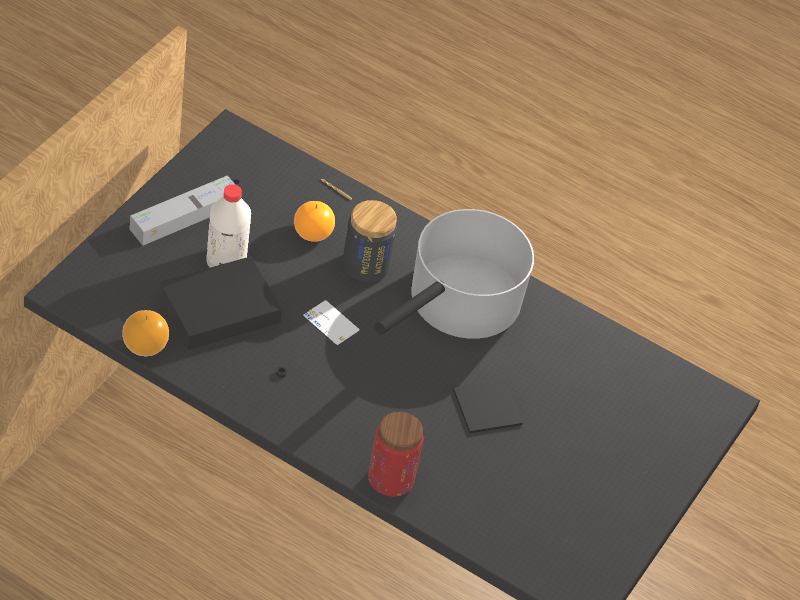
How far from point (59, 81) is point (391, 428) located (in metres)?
1.897

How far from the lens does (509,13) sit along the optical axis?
5312 millimetres

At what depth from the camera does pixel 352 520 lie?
4.254 m

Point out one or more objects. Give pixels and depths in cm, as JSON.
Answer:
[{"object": "box", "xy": [177, 212], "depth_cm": 375.6}, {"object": "card", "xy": [331, 322], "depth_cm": 368.2}]

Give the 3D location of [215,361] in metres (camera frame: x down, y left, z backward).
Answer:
(0.102, 0.307, -3.596)

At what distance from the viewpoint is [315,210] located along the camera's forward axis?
3759mm

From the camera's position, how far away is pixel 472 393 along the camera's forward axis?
361.1 cm

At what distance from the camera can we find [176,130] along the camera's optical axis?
161.79 inches

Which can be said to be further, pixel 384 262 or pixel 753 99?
pixel 753 99

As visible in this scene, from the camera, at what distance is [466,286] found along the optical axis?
12.370ft

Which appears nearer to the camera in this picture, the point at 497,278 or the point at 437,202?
the point at 497,278

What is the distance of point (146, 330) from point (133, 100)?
540 millimetres

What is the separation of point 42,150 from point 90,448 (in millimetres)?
814

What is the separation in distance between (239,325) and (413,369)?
302 mm

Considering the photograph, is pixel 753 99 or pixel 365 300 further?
pixel 753 99

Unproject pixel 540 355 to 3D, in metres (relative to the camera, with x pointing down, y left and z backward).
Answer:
(0.095, -0.240, -3.692)

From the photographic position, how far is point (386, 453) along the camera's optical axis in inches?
132.89

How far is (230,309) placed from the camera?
362.6cm
